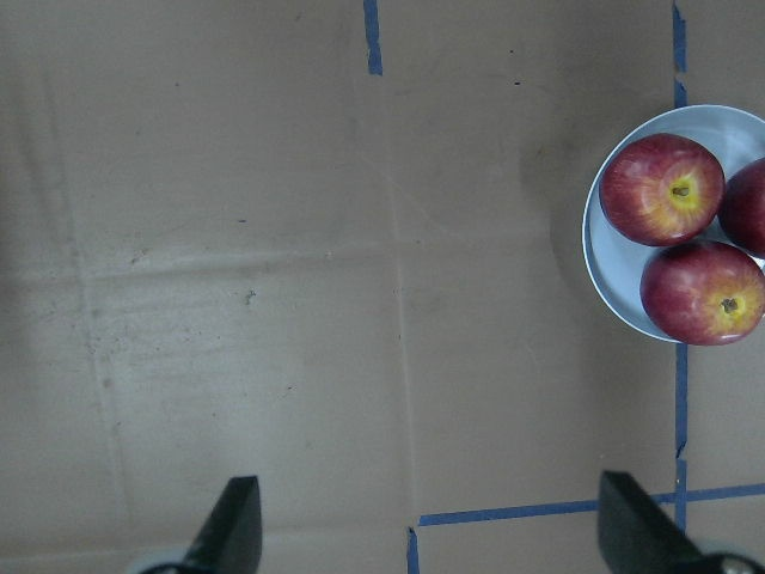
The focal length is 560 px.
If horizontal pixel positions are counted from the image's left edge, is the paler apple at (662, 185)'s value larger or smaller than the gripper's?
Answer: larger
Reading the camera's view from left to right, is the gripper reached before the paler apple?
Answer: yes
